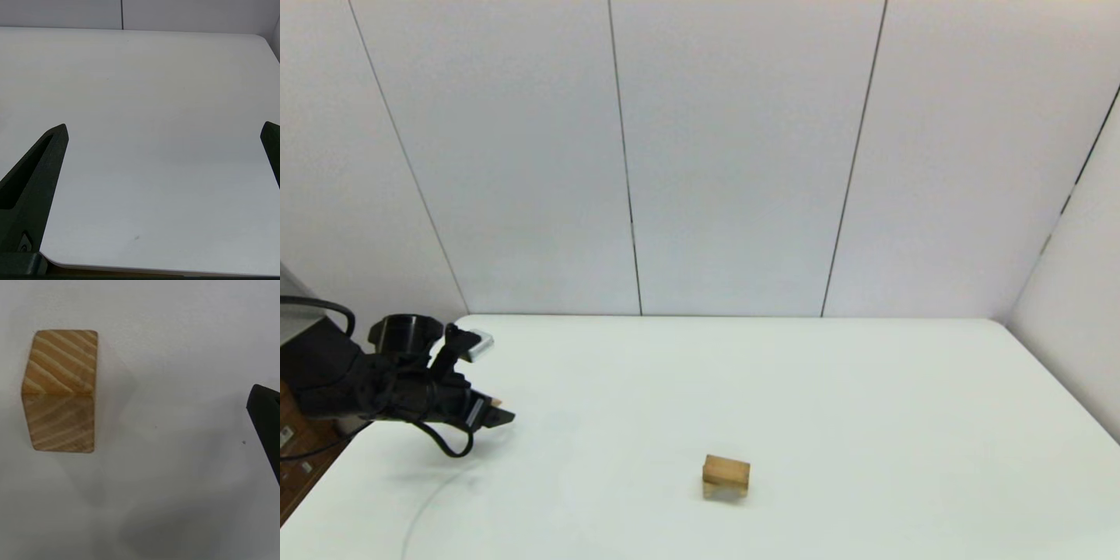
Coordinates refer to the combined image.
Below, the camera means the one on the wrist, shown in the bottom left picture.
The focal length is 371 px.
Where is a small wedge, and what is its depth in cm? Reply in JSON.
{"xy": [61, 390], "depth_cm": 12.4}
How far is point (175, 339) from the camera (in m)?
0.14
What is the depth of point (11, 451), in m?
0.15
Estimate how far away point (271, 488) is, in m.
0.14
